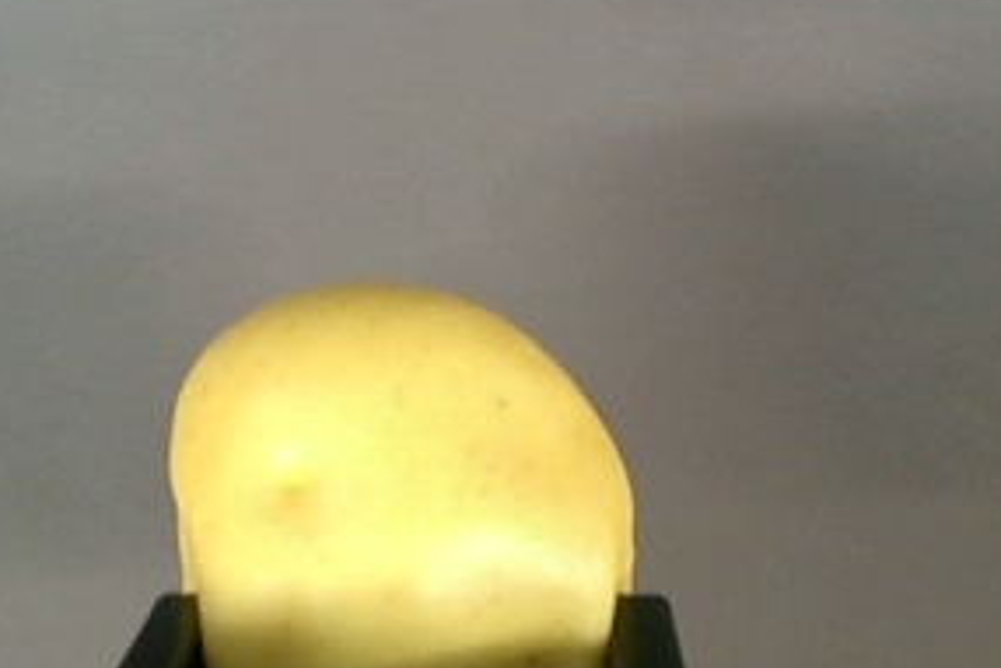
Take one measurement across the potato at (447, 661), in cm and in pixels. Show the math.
True span ≈ 4.1 cm
Edge pixels: (208, 661), (600, 661)
Span in the image = 600 − 208 = 392 px
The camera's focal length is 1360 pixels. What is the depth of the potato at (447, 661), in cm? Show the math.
Depth = focal length × true span / span in the image = 1360 × 4.1 / 392 = 14.2 cm
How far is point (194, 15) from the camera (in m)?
0.306
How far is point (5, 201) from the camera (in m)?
0.317
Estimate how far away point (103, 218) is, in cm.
31.8
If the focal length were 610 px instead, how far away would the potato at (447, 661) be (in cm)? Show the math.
Depth = focal length × true span / span in the image = 610 × 4.1 / 392 = 6.4 cm
